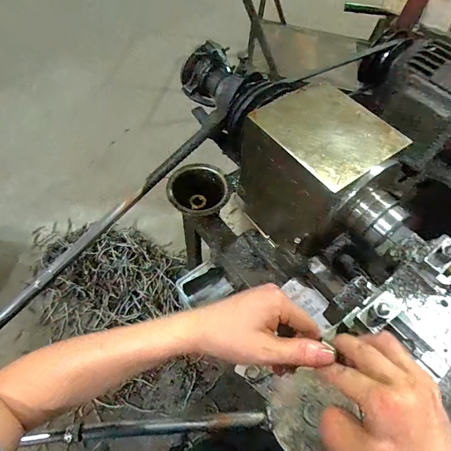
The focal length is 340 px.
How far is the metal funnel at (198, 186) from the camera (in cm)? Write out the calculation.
Opposite edges: (166, 191), (231, 191)
True span: about 14.0 cm
Span in pixels = 231 - 166 = 65 px
Distance = focal length * true span / span in pixels = 340 * 14.0 / 65 = 73.2 cm
